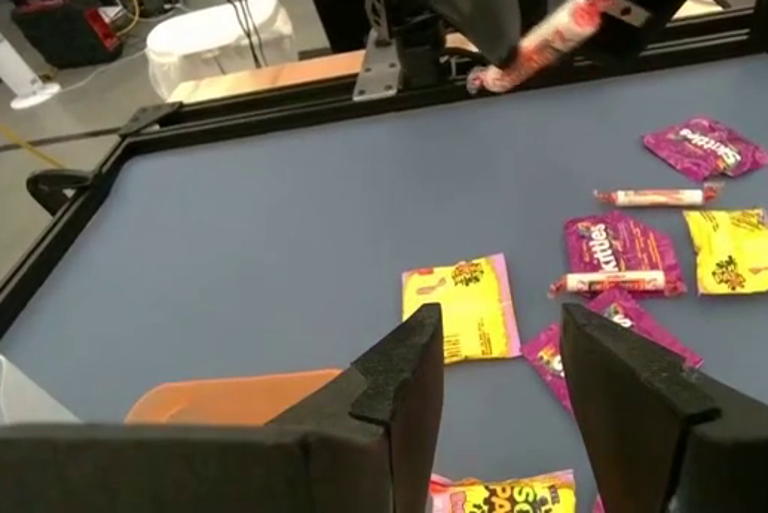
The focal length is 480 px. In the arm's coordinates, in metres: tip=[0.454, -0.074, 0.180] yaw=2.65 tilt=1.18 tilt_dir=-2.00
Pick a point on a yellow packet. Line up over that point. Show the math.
Yellow packet: pixel (470, 287)
Going straight down, the gripper lands: below the picture
Offset right in the picture ≈ -0.027 m
Offset up in the picture ≈ 0.160 m
Picture right, in the arm's axes = (cos(yaw), sin(yaw)) = (cos(2.65), sin(2.65)) = (-0.882, 0.472)
Picture up, in the arm's axes = (-sin(yaw), cos(yaw)) = (-0.472, -0.882)
Move = offset right × picture right + offset up × picture up = -0.027 × (-0.882, 0.472) + 0.160 × (-0.472, -0.882) = (-0.052, -0.154) m
New position = tip + move = (0.454, -0.074) + (-0.052, -0.154) = (0.402, -0.228) m
Distance to move = √((-0.052)² + (-0.154)²) = 0.163 m
Already lined up (within 0.02 m)? 0.163 ≥ 0.02, so no
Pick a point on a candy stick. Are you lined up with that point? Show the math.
Candy stick: pixel (597, 281)
Going straight down, the gripper lands: below the picture
Offset right in the picture ≈ 0.059 m
Offset up in the picture ≈ 0.153 m
Picture right, in the arm's axes = (cos(yaw), sin(yaw)) = (cos(2.65), sin(2.65)) = (-0.882, 0.472)
Picture up, in the arm's axes = (-sin(yaw), cos(yaw)) = (-0.472, -0.882)
Move = offset right × picture right + offset up × picture up = 0.059 × (-0.882, 0.472) + 0.153 × (-0.472, -0.882) = (-0.124, -0.107) m
New position = tip + move = (0.454, -0.074) + (-0.124, -0.107) = (0.330, -0.181) m
Distance to move = √((-0.124)² + (-0.107)²) = 0.164 m
Lined up (within 0.02 m)? 0.164 ≥ 0.02, so no
